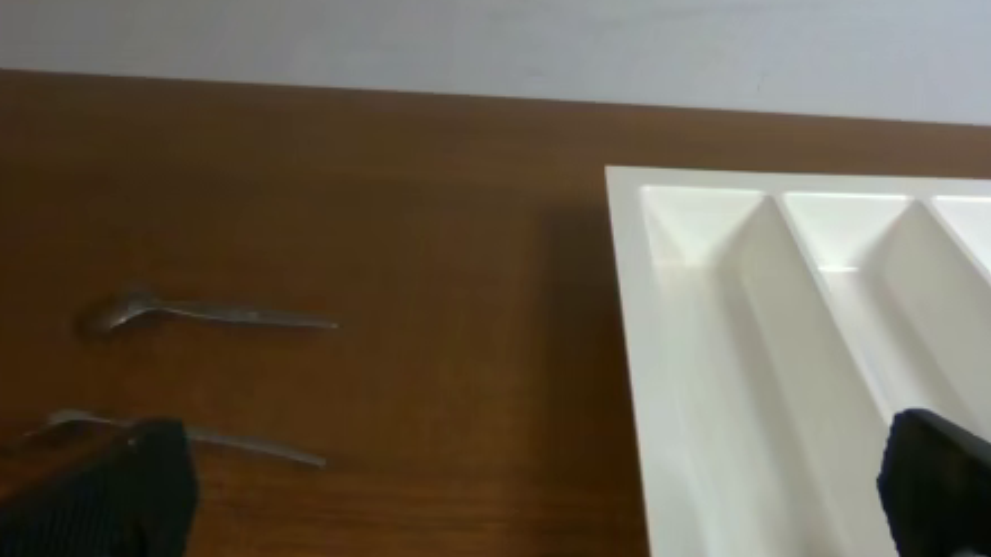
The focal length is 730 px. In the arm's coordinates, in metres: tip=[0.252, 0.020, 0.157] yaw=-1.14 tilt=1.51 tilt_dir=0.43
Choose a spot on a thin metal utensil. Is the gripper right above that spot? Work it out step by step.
Thin metal utensil: at (70, 416)
Spot straight below the gripper: below the image
Error right in the image ~ -0.195 m
Error up in the image ~ 0.157 m
Image right, in the arm's axes = (cos(yaw), sin(yaw)) = (cos(-1.14), sin(-1.14)) = (0.418, -0.909)
Image up, in the arm's axes = (-sin(yaw), cos(yaw)) = (0.909, 0.418)
Move = error right * image right + error up * image up = -0.195 * (0.418, -0.909) + 0.157 * (0.909, 0.418) = (0.061, 0.243) m
New position = tip + move = (0.252, 0.020) + (0.061, 0.243) = (0.313, 0.263) m
Length of the move = sqrt(0.061**2 + 0.243**2) = 0.251 m
Lined up (within 0.02 m)? 0.251 >= 0.02, so no
